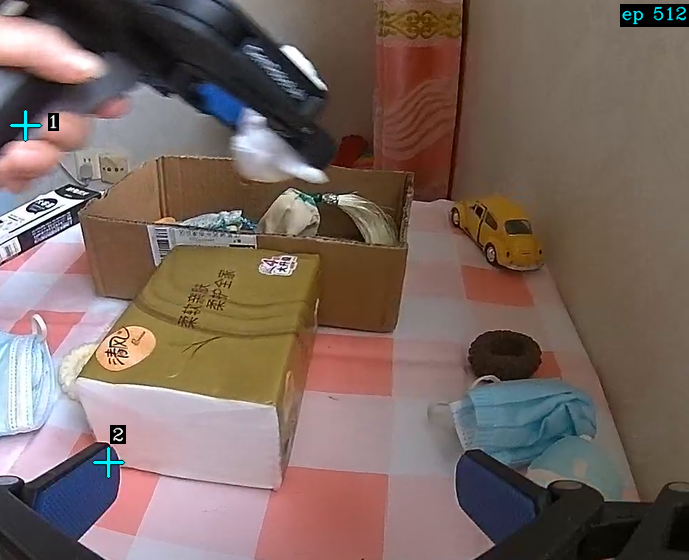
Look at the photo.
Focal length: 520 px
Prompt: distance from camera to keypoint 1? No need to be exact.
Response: 170 mm

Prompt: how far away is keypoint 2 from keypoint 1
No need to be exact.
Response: 138 mm

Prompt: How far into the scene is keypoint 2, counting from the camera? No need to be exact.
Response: 111 mm

